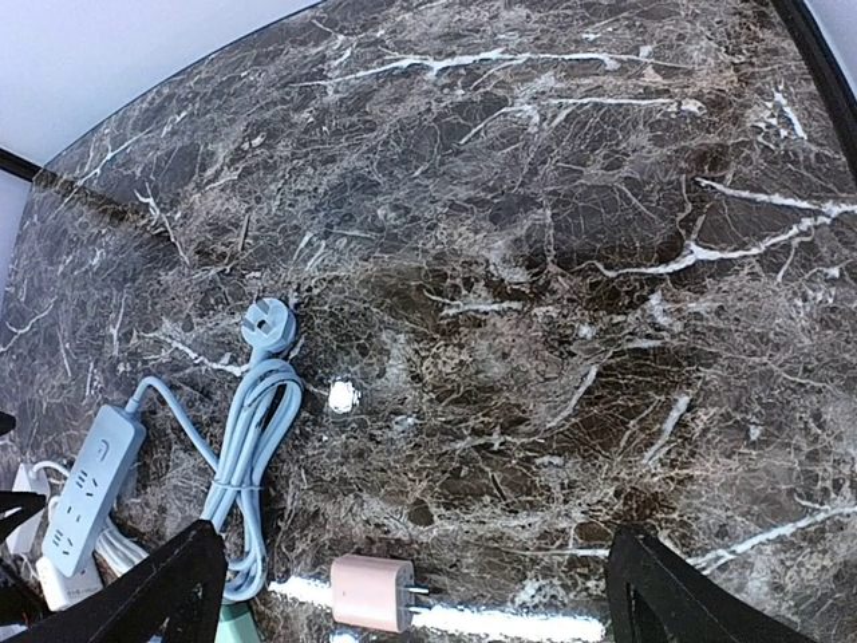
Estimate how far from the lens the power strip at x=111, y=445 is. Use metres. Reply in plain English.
Close to 0.326 m.

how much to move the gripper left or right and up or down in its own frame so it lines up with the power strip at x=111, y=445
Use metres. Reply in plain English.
You'd move 0.263 m left and 0.149 m down.

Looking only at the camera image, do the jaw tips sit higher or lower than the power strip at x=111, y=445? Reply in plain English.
The jaw tips are lower in the camera image.

